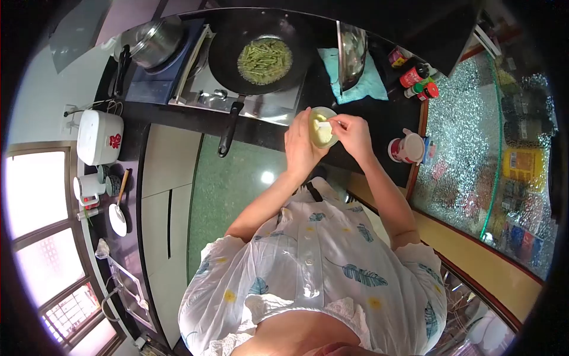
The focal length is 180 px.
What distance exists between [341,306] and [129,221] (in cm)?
119.8

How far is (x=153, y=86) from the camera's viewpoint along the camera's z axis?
531 mm

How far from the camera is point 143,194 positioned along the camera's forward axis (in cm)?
83.8

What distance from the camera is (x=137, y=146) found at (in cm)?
72.1

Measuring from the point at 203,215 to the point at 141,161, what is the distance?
0.945 metres

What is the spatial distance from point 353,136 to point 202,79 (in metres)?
0.683

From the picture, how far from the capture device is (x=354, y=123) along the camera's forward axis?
362 mm

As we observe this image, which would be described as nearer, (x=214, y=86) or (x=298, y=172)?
(x=298, y=172)

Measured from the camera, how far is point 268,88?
61.8 centimetres

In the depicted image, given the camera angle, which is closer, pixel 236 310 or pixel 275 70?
pixel 236 310

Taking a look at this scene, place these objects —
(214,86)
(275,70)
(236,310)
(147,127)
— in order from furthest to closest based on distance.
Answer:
(147,127), (214,86), (275,70), (236,310)

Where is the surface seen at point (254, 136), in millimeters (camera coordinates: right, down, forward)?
(-117, -153, 671)

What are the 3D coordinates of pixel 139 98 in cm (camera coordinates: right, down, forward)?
(-62.8, -33.6, 53.4)

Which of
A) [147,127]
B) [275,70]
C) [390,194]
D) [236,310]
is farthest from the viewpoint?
[147,127]

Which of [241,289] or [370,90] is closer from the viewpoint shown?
[241,289]

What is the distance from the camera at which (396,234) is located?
35.3 cm

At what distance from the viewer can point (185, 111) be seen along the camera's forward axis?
678mm

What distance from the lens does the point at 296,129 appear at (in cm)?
40.9

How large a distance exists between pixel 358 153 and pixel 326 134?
143 mm

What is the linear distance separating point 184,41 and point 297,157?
26.54 inches

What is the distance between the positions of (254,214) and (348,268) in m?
0.247

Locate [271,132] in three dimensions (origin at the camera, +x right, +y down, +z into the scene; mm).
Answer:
(-54, -169, 681)

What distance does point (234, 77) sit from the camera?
52.7cm
